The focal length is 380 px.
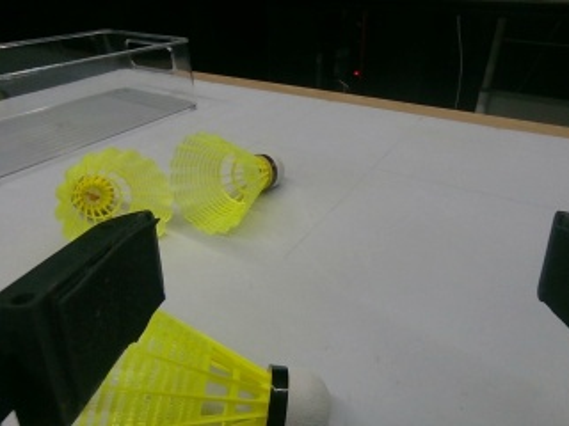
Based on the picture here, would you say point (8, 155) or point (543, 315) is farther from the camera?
point (8, 155)

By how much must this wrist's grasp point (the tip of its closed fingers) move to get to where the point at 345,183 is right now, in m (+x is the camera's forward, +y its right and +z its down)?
(0.197, 0.032, -0.027)

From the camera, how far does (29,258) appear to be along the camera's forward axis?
0.806 ft

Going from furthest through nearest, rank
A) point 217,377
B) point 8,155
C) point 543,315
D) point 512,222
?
point 8,155 → point 512,222 → point 543,315 → point 217,377

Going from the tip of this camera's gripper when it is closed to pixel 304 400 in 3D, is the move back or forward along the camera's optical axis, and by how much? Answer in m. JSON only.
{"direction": "forward", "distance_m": 0.023}

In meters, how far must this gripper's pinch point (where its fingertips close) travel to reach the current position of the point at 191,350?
0.067

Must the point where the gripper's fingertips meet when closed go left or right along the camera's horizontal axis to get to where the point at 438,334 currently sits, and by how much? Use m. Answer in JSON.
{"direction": "right", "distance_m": 0.057}

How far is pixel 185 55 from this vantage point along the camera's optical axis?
0.435 metres

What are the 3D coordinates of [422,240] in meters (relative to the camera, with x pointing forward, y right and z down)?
(0.242, 0.090, 0.018)

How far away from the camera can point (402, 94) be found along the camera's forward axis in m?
1.797

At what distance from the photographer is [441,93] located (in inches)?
64.41

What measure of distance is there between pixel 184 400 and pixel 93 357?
64 mm

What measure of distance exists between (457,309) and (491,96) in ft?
5.362

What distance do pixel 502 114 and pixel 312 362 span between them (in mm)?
1698

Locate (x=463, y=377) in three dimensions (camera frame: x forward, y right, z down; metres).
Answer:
(0.161, 0.078, 0.072)

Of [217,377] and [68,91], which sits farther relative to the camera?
[68,91]

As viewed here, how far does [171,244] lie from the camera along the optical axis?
0.823 ft

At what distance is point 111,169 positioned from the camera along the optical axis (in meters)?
0.245

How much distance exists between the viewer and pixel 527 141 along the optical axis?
365 millimetres

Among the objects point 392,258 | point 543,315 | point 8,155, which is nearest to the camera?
point 543,315

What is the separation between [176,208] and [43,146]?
0.155 metres

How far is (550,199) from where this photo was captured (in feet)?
0.905

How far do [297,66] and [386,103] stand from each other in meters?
1.161

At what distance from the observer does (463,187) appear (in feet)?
0.970

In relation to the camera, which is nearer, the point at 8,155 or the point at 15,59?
the point at 8,155

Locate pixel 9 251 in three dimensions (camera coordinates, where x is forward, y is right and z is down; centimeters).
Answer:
(25.4, -17.2, 2.4)

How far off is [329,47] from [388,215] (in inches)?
70.00
